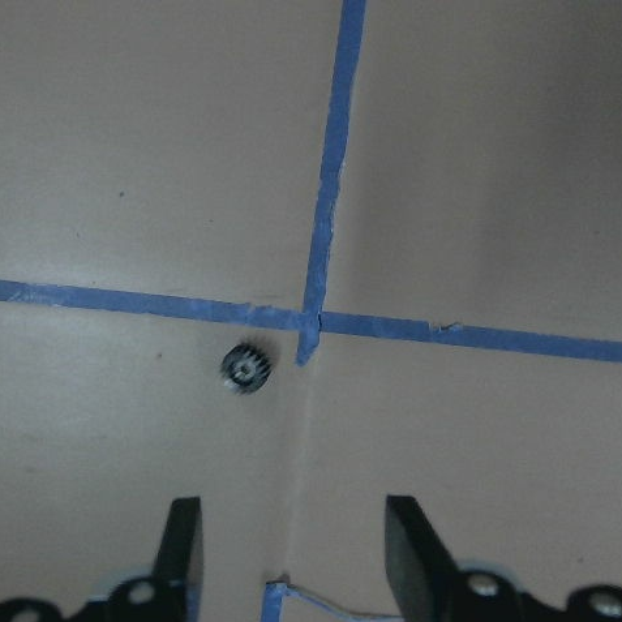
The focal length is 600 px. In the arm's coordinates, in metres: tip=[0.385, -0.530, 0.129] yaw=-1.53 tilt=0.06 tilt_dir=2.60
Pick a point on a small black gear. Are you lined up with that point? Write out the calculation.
Small black gear: pixel (247, 365)
Spot straight below the gripper: (283, 393)
Error right in the image ≈ -0.017 m
Error up in the image ≈ 0.014 m
Image right, in the arm's axes = (cos(yaw), sin(yaw)) = (cos(-1.53), sin(-1.53)) = (0.041, -0.999)
Image up, in the arm's axes = (-sin(yaw), cos(yaw)) = (0.999, 0.041)
Move = error right · image right + error up · image up = -0.017 · (0.041, -0.999) + 0.014 · (0.999, 0.041) = (0.013, 0.018) m
Target = tip + move = (0.385, -0.530) + (0.013, 0.018) = (0.398, -0.512) m
Distance to move = √(0.013² + 0.018²) = 0.022 m
Lined up (within 0.02 m)? 0.022 ≥ 0.02, so no
